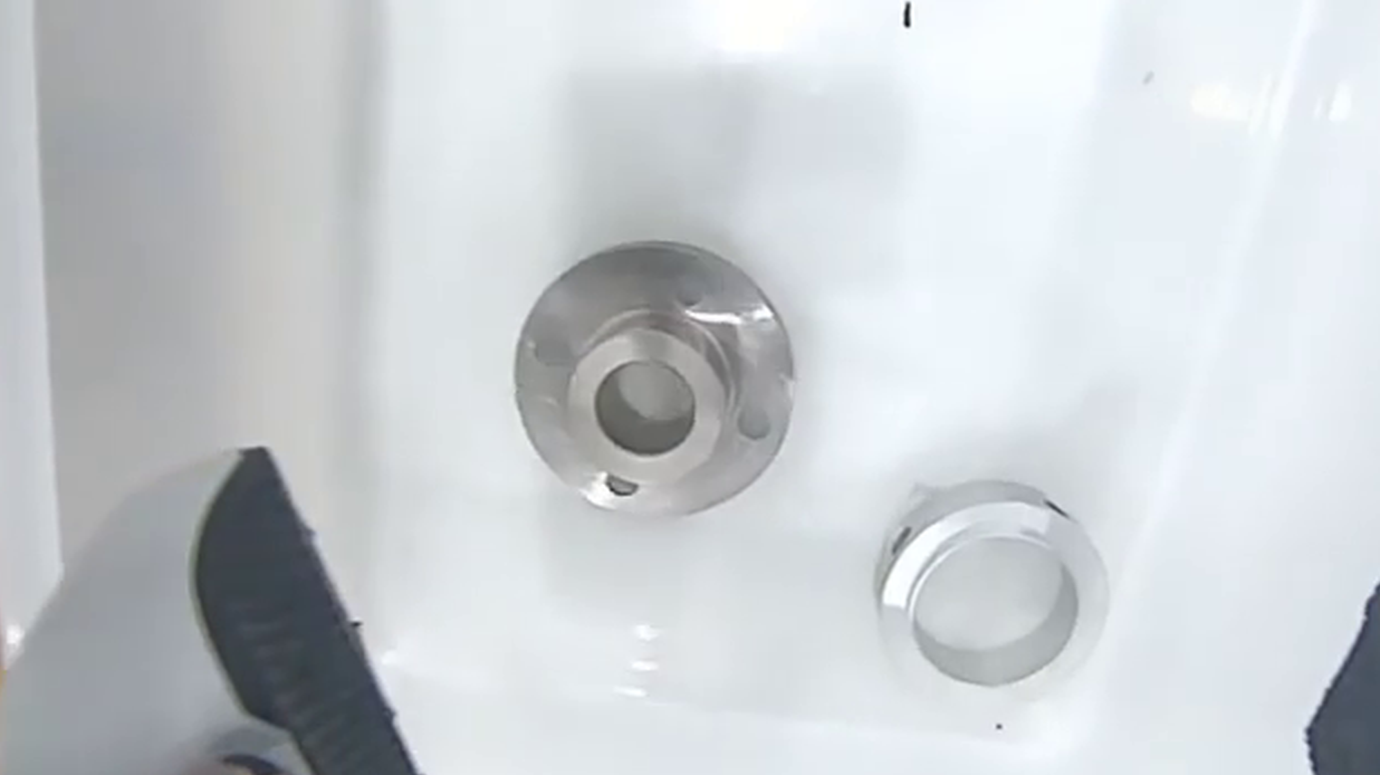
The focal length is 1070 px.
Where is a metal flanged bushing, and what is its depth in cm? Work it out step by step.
Pixel: (650, 365)
Edges: (514, 378), (791, 378)
Size in the image = 791 - 514 = 277 px
True size: about 5.5 cm
Distance from the camera = focal length * true size / size in the image = 1070 * 5.5 / 277 = 21.2 cm
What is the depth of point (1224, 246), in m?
0.218
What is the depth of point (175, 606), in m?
0.085
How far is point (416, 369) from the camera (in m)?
0.219
